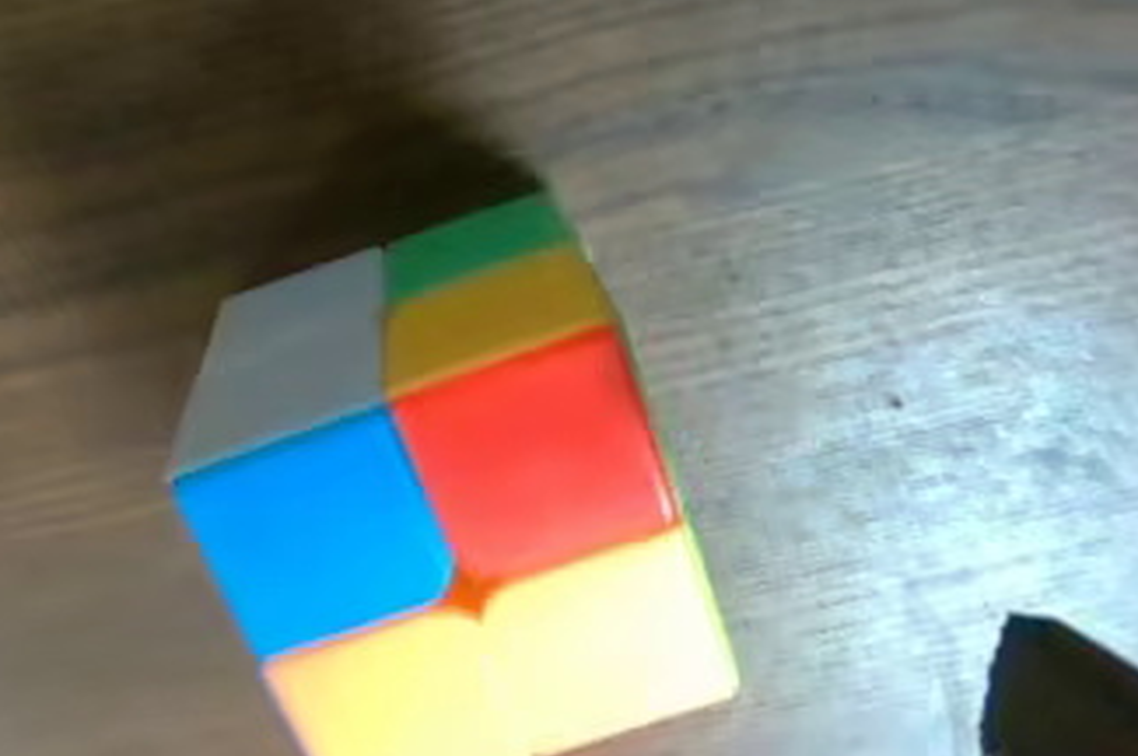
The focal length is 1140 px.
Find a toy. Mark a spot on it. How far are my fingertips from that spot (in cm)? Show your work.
Where the fingertips would meet: at (411, 689), depth ~ 9.5 cm
Toy: at (428, 502), depth ~ 12.0 cm
Forward = object depth - fingertip depth = 12.0 - 9.5 = 2.5 cm
Right of the fingertips ~ 0.2 cm
Down from the fingertips ~ -1.0 cm
Straight-line distance = sqrt(forward**2 + right**2 + down**2) = sqrt(2.5**2 + 0.2**2 + (-1.0)**2) = 2.7 cm
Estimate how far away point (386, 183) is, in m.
0.161
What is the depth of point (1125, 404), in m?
0.176
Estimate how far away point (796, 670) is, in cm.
19.0
